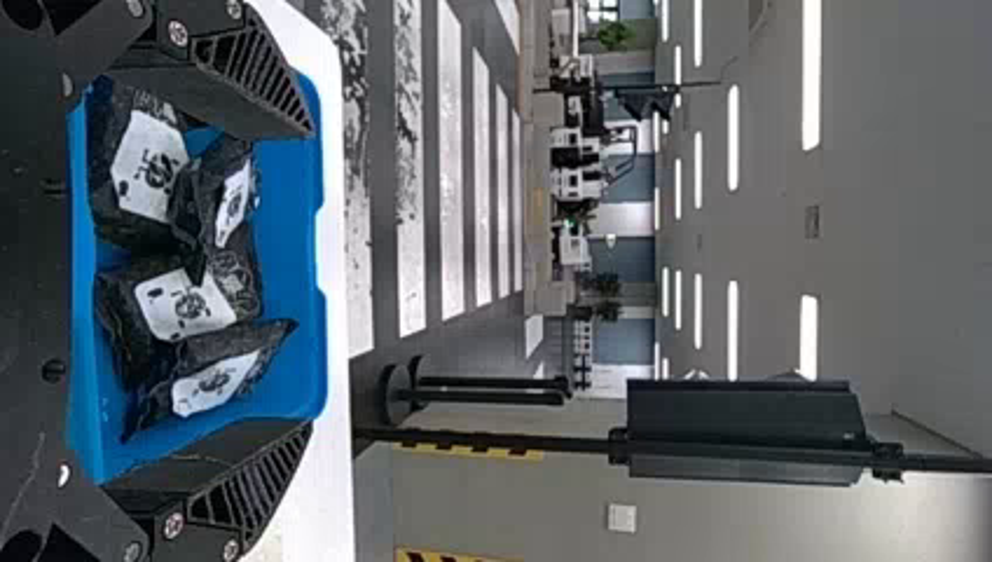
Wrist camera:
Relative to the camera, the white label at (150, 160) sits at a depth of 0.345 metres.
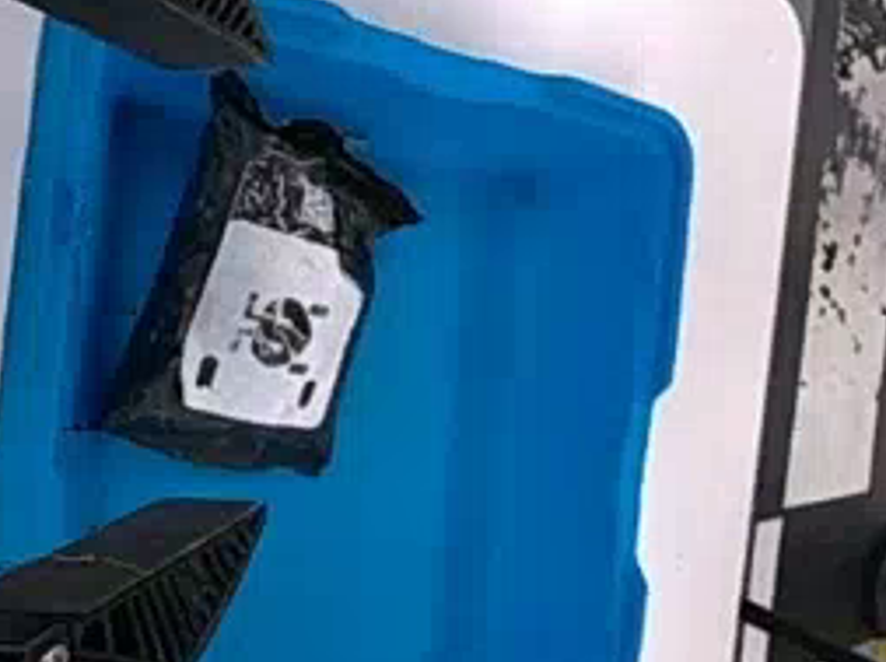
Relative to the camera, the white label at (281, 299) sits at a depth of 0.257 metres.
